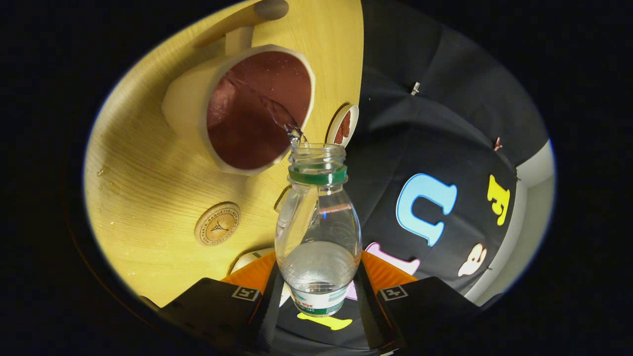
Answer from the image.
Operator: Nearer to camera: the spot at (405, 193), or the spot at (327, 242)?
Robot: the spot at (327, 242)
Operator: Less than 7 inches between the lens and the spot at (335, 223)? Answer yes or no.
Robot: yes
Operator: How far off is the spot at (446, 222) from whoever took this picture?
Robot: 21.6 inches
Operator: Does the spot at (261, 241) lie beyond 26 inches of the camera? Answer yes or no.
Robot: no
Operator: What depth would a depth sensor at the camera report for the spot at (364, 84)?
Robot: 29.7 inches
